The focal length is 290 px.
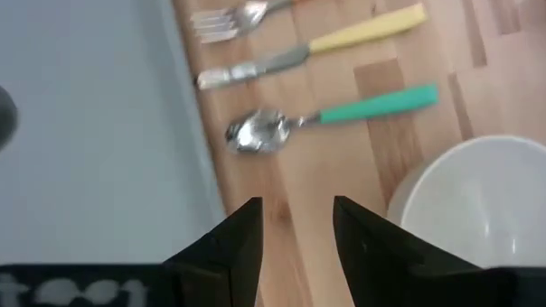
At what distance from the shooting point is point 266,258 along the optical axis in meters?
0.26

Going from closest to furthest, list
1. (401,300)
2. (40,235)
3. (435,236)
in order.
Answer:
(401,300), (40,235), (435,236)

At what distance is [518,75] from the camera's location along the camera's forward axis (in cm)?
28.6

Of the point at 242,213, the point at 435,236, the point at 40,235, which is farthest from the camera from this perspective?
the point at 435,236

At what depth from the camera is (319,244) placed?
0.872 ft

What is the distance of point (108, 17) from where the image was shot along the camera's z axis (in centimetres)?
25.5

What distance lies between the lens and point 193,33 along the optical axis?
262mm

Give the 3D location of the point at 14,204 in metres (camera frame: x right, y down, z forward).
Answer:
(-0.216, 0.043, 0.243)

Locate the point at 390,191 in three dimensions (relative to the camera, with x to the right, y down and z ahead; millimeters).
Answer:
(110, 36, 272)

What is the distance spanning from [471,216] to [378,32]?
19.6cm

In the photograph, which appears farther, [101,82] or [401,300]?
[101,82]

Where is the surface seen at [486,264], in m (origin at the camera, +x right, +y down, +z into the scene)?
(0.206, 0.107, 0.276)

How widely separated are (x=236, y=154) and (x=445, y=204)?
7.98 inches

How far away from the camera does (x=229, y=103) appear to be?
263 millimetres

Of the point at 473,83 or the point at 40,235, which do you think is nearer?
the point at 40,235

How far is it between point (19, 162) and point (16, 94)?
5.8cm

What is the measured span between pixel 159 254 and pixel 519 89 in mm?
375

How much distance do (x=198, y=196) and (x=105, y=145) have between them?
90 millimetres

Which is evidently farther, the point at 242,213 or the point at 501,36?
the point at 501,36

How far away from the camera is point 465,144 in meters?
0.20

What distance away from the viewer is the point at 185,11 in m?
0.26

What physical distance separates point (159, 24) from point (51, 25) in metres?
0.09

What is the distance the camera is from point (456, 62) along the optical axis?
282mm
